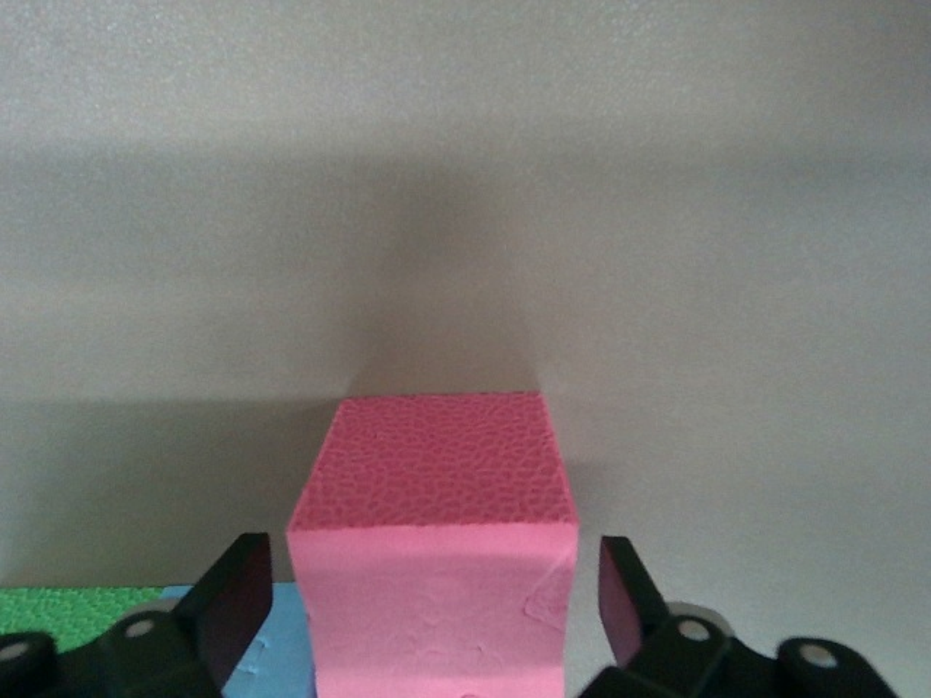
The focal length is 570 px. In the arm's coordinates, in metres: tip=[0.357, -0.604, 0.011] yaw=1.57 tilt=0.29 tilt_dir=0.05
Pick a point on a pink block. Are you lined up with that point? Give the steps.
Pink block: pixel (435, 560)
Spot straight below the gripper: (437, 522)
Offset right in the image ≈ 0.003 m
Offset up in the image ≈ 0.039 m (as if seen from straight overhead; perspective puts the point's pixel below the landing spot)
Image right, in the arm's axes = (cos(yaw), sin(yaw)) = (cos(1.57), sin(1.57)) = (0.001, 1.000)
Image up, in the arm's axes = (-sin(yaw), cos(yaw)) = (-1.000, 0.001)
Move = offset right × image right + offset up × image up = 0.003 × (0.001, 1.000) + 0.039 × (-1.000, 0.001) = (-0.039, 0.003) m
Target = tip + move = (0.357, -0.604) + (-0.039, 0.003) = (0.318, -0.601) m
Length of the move = √((-0.039)² + 0.003²) = 0.039 m
Lined up (within 0.02 m)? 0.039 ≥ 0.02, so no
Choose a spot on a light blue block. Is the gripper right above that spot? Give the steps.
Light blue block: pixel (284, 663)
Spot straight below the gripper: (437, 522)
Offset right in the image ≈ -0.045 m
Offset up in the image ≈ -0.027 m
Image right, in the arm's axes = (cos(yaw), sin(yaw)) = (cos(1.57), sin(1.57)) = (0.001, 1.000)
Image up, in the arm's axes = (-sin(yaw), cos(yaw)) = (-1.000, 0.001)
Move = offset right × image right + offset up × image up = -0.045 × (0.001, 1.000) + (-0.027) × (-1.000, 0.001) = (0.027, -0.045) m
Target = tip + move = (0.357, -0.604) + (0.027, -0.045) = (0.384, -0.649) m
Length of the move = √(0.027² + (-0.045)²) = 0.052 m
Lined up (within 0.02 m)? 0.052 ≥ 0.02, so no
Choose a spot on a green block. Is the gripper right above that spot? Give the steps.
Green block: pixel (73, 608)
Spot straight below the gripper: (437, 522)
Offset right in the image ≈ -0.122 m
Offset up in the image ≈ -0.026 m
Image right, in the arm's axes = (cos(yaw), sin(yaw)) = (cos(1.57), sin(1.57)) = (0.001, 1.000)
Image up, in the arm's axes = (-sin(yaw), cos(yaw)) = (-1.000, 0.001)
Move = offset right × image right + offset up × image up = -0.122 × (0.001, 1.000) + (-0.026) × (-1.000, 0.001) = (0.026, -0.122) m
Target = tip + move = (0.357, -0.604) + (0.026, -0.122) = (0.383, -0.726) m
Length of the move = √(0.026² + (-0.122)²) = 0.125 m
Lined up (within 0.02 m)? 0.125 ≥ 0.02, so no
